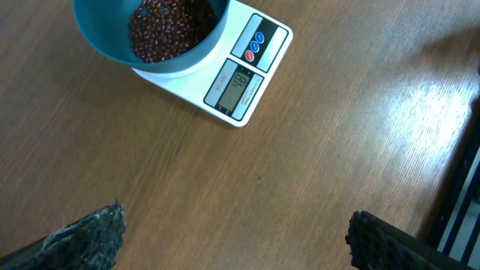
(1) Please say whether the white scale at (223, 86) lies to the right of the robot's hand. True or false?
Solution: False.
(2) How deep is the white scale relative to the fingertips, in the gripper's pointing direction? Measure in inches. Roughly is fine. Number only.
Solution: 9
(3) Give the depth of the display relative to the camera. Measure in inches. Roughly is fine. Number only.
Solution: 12
